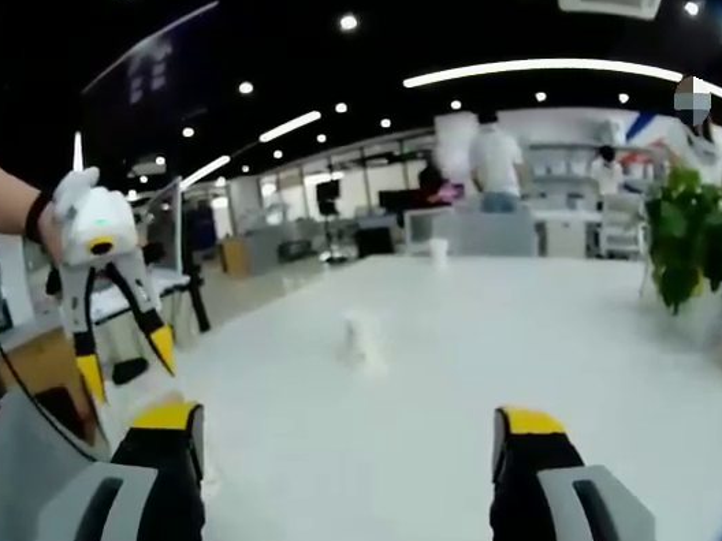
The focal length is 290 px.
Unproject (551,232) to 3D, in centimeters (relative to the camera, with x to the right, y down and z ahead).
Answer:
(175.2, -35.9, 223.7)

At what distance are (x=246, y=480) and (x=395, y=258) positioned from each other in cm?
106.6

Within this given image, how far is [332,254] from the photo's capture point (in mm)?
5021

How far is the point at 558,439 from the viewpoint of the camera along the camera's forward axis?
0.248 feet

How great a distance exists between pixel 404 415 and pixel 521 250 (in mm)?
953

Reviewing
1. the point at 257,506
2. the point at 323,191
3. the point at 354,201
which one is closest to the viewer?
the point at 257,506

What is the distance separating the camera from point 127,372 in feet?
1.416

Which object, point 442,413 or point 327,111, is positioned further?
point 327,111

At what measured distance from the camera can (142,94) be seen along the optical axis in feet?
1.608

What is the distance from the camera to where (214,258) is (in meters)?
5.151

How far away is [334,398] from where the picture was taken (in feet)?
1.215

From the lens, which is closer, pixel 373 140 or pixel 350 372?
pixel 350 372

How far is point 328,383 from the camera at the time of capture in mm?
408

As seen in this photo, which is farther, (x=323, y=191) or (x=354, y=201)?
(x=354, y=201)

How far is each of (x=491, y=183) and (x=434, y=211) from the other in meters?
0.610

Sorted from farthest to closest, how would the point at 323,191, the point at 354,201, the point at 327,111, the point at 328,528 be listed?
the point at 354,201 > the point at 323,191 > the point at 327,111 > the point at 328,528

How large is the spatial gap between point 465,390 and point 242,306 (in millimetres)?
3495

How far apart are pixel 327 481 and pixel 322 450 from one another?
4.8 cm

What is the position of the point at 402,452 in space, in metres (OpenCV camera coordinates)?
(0.046, 0.190, 0.259)

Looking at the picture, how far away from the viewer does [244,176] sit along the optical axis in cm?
526.0

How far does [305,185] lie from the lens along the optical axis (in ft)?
17.906

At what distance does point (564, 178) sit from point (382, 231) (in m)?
3.223

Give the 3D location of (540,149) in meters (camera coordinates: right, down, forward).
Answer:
(2.986, -2.017, 3.832)
